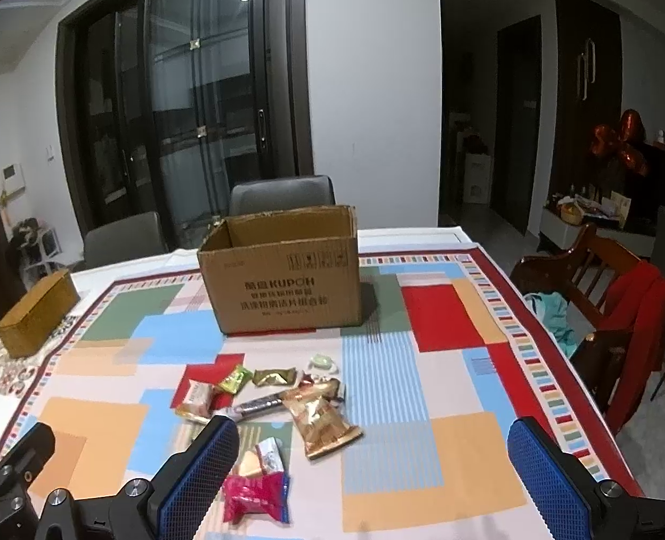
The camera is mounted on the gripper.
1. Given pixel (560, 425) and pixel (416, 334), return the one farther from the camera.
Pixel (416, 334).
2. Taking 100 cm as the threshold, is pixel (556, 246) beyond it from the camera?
Yes.
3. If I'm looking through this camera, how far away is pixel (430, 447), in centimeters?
30 cm.
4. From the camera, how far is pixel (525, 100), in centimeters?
235 cm.
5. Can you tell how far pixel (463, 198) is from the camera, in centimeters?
348 cm.
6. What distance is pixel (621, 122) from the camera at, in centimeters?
167 cm.
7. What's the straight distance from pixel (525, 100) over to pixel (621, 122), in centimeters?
93 cm.
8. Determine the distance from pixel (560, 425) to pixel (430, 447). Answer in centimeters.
17 cm.
